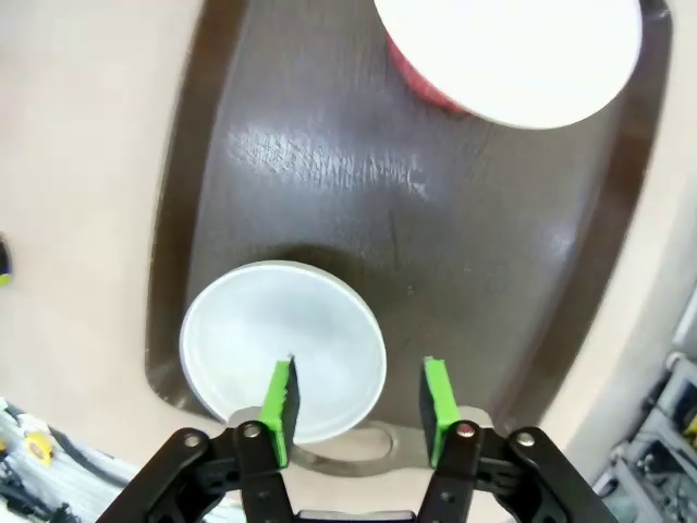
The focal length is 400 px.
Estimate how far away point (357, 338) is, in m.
0.227
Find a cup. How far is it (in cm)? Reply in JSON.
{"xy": [511, 53], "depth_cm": 10.5}
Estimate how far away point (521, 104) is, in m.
0.109
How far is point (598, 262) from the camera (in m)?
0.230
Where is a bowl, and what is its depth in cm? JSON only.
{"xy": [261, 339], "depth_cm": 24.7}
